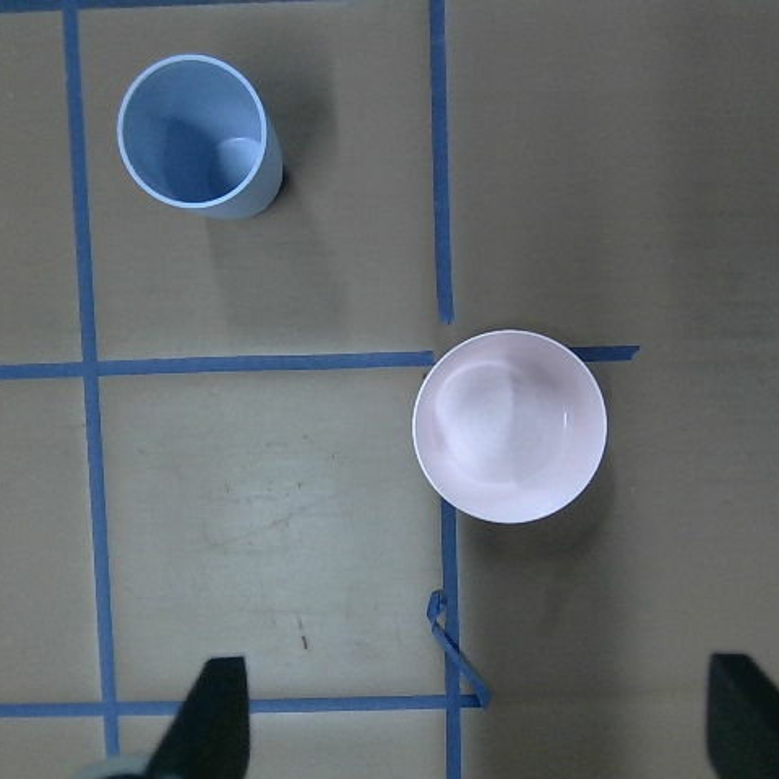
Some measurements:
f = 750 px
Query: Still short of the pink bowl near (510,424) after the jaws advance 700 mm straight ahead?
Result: Nope
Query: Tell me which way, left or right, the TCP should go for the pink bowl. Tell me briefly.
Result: Right, that's it.
